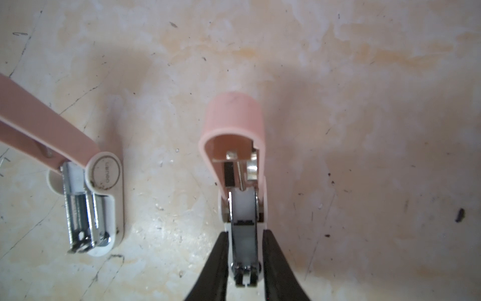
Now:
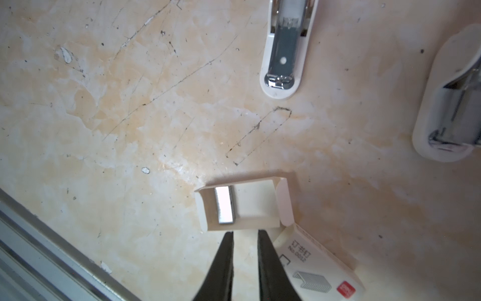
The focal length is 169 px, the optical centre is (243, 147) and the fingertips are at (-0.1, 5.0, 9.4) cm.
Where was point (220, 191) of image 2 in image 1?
out of view
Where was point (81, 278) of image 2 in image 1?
out of view
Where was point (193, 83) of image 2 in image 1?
[25, 247]
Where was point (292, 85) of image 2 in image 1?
[109, 241]
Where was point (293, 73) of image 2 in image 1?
[107, 230]
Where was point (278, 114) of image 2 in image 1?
[112, 262]
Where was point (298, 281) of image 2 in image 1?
out of view
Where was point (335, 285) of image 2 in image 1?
out of view
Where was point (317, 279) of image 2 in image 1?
out of view
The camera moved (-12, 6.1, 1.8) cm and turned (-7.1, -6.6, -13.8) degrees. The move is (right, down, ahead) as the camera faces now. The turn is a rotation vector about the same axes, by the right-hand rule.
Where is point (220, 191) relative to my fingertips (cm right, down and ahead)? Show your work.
Same point in image 1: out of view, so can't triangulate
Depth ≈ 12.8 cm
Right of the camera ≈ -1.8 cm
Down from the camera ≈ 3.1 cm
Offset = (right, down, depth) − fingertips = (-1.8, 3.1, 12.8) − (-0.1, 5.0, 9.4) = (-1.7, -1.9, 3.4) cm
Between the fingers? no
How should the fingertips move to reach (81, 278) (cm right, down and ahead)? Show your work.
Same point in image 1: out of view, so can't triangulate
Depth ≈ 16.7 cm
Right of the camera ≈ -16.2 cm
Down from the camera ≈ 12.2 cm
Offset = (right, down, depth) − fingertips = (-16.2, 12.2, 16.7) − (-0.1, 5.0, 9.4) = (-16.1, 7.2, 7.3) cm
Between the fingers? no
